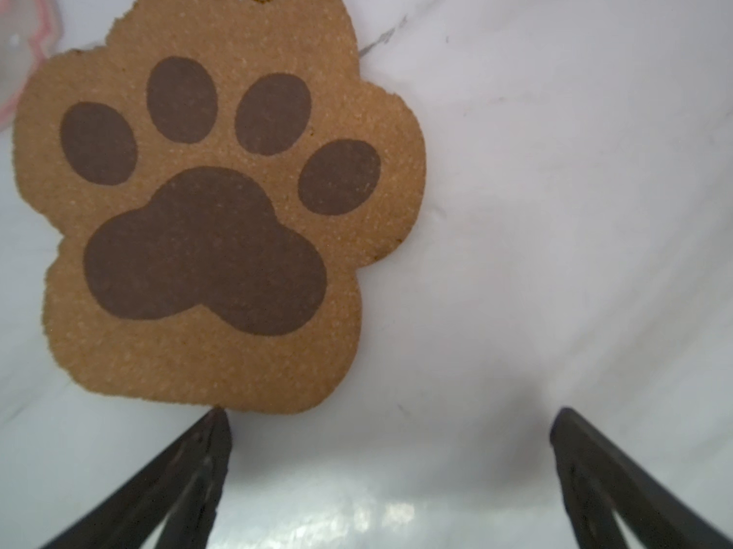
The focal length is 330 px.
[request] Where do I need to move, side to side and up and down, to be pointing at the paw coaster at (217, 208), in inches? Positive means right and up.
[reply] (-1.9, +2.1)
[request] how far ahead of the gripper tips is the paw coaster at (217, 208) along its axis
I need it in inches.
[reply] 1.1
